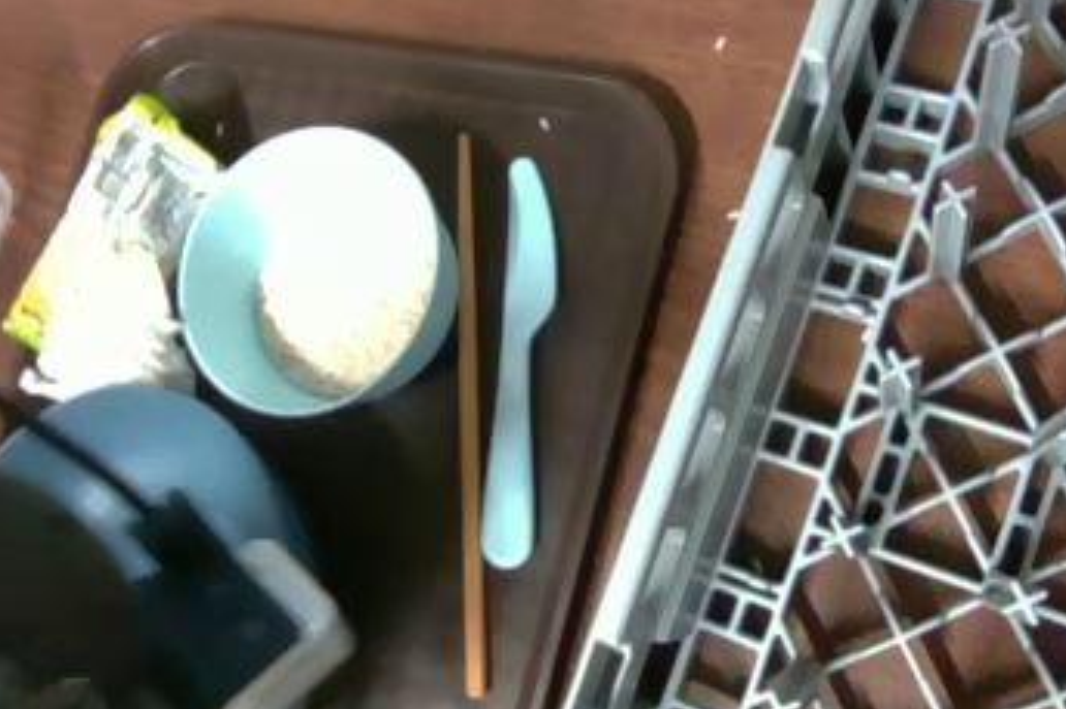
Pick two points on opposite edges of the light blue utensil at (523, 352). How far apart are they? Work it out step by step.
Real span ≈ 16.8 cm
Edge pixels: (507, 568), (537, 170)
Span in the image = √((537 - 507)² + (568 - 170)²) = 399 px
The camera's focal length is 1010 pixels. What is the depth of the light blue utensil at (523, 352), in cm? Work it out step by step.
Distance = focal length × real span / span in the image = 1010 × 16.8 / 399 = 42.5 cm
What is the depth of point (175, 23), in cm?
50.1
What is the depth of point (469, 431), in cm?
42.0
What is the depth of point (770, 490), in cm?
38.1
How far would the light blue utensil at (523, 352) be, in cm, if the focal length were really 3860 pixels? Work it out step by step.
Distance = focal length × real span / span in the image = 3860 × 16.8 / 399 = 162.5 cm
